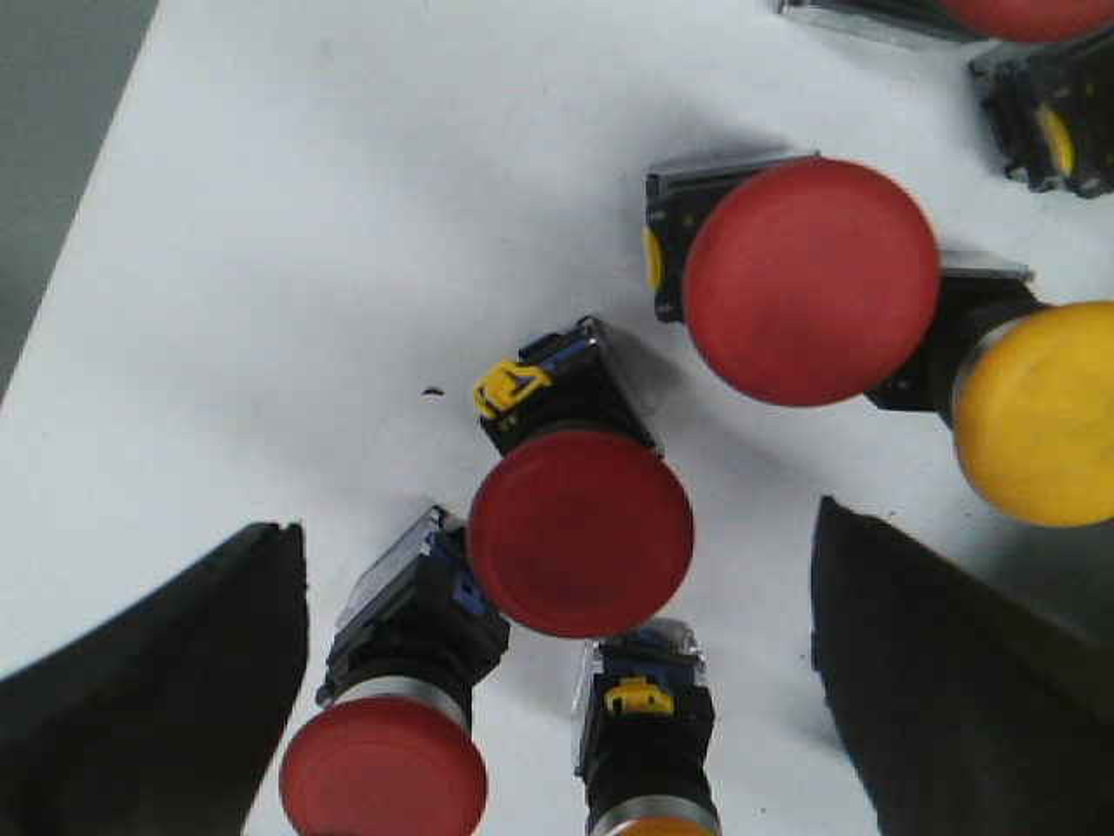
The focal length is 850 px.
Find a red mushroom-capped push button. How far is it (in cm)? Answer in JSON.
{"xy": [385, 765], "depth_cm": 15.6}
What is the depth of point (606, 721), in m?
0.20
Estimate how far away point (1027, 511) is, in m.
0.14
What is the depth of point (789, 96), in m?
0.19
